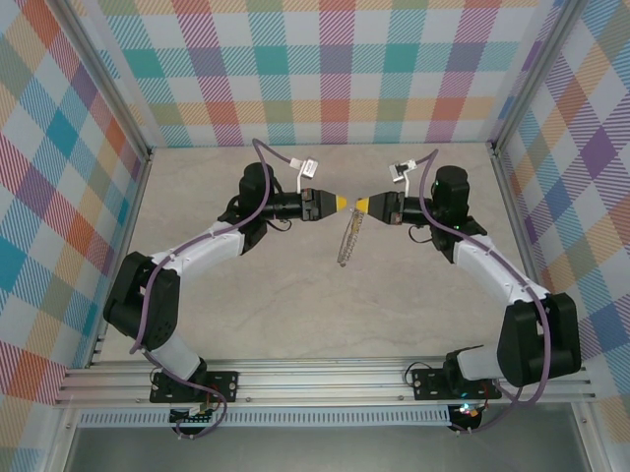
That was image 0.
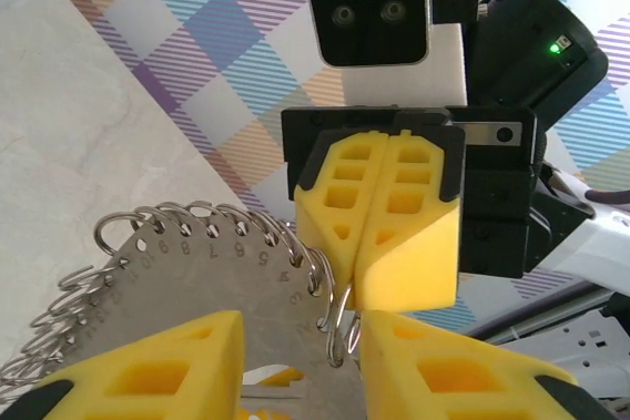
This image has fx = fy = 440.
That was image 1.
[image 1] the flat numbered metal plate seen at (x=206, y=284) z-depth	5 inches
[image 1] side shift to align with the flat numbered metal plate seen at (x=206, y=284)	1 inch left
